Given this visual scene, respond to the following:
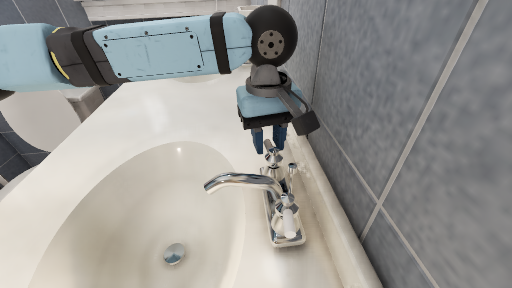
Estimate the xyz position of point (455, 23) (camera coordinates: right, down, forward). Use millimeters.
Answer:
(114, -69, 121)

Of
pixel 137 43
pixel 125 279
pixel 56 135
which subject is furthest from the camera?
pixel 56 135

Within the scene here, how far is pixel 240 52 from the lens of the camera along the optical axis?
0.265 metres

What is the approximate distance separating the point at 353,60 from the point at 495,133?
0.487 feet

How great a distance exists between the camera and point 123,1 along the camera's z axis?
1.132 meters

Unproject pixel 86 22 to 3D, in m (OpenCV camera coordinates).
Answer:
(-0.952, -0.682, 1.191)

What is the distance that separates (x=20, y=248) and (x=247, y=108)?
39.5cm

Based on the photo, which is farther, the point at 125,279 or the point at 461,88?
the point at 125,279

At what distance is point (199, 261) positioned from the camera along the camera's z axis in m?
0.415

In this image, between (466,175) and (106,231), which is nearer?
(466,175)

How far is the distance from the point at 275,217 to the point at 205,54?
239 millimetres

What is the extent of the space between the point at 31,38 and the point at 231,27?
24.1 centimetres

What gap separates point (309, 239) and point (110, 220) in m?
0.386

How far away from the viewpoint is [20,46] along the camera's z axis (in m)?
0.254

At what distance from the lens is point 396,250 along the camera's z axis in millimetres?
188

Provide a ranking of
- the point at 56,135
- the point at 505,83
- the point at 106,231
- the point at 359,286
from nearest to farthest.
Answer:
1. the point at 505,83
2. the point at 359,286
3. the point at 106,231
4. the point at 56,135

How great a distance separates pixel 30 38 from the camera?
0.254 meters

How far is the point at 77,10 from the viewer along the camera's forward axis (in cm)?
115.5

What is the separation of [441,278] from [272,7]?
30.0cm

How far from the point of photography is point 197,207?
0.498m

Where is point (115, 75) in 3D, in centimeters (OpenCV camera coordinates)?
(-18.4, -9.0, 27.8)

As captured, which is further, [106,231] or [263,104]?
[106,231]

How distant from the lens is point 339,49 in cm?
25.5
